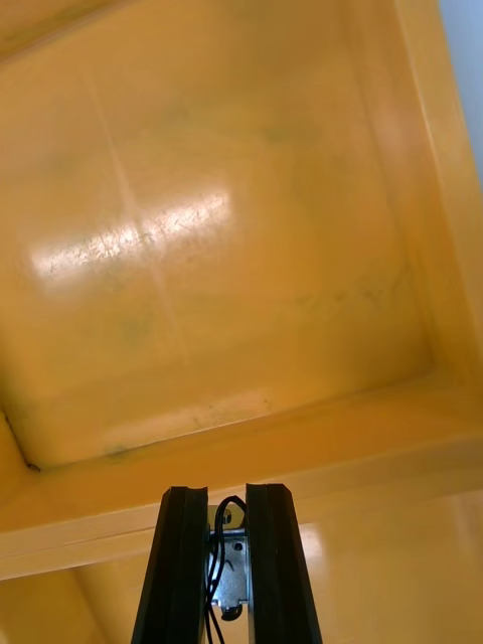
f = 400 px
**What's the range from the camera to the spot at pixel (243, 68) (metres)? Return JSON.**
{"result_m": 0.226}

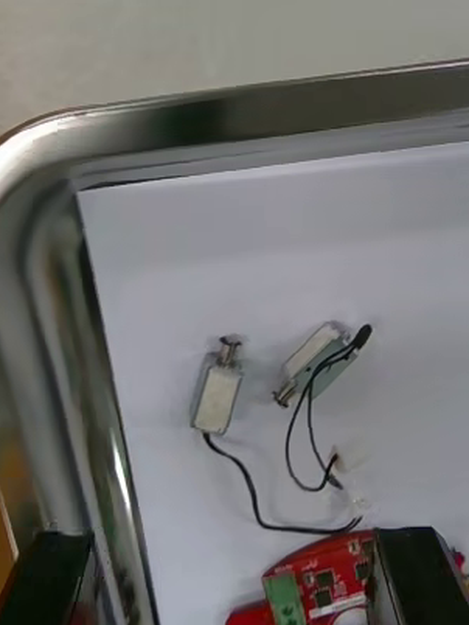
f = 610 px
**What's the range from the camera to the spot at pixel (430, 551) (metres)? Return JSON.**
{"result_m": 0.096}

